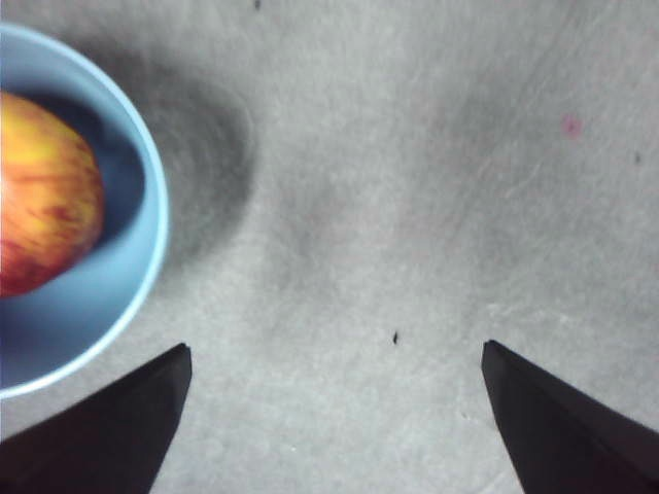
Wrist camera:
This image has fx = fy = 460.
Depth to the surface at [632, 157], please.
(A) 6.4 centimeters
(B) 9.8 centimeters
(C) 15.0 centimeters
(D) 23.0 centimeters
D
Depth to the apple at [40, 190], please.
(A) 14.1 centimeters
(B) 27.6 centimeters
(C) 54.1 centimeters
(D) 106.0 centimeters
A
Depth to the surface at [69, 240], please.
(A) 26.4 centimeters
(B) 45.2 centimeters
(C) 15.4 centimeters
C
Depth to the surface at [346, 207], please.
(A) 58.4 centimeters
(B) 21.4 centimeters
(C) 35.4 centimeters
B
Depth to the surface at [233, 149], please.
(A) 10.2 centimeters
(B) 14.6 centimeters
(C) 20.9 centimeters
C
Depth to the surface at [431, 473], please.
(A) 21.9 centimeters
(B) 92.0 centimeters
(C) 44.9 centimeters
A
